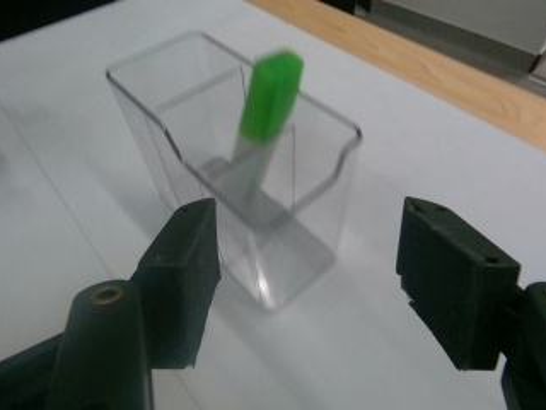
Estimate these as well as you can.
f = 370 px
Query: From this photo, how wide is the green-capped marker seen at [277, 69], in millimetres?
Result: 22 millimetres
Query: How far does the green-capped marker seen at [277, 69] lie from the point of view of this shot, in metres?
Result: 0.157 metres
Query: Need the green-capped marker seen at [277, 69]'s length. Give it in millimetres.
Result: 42 millimetres
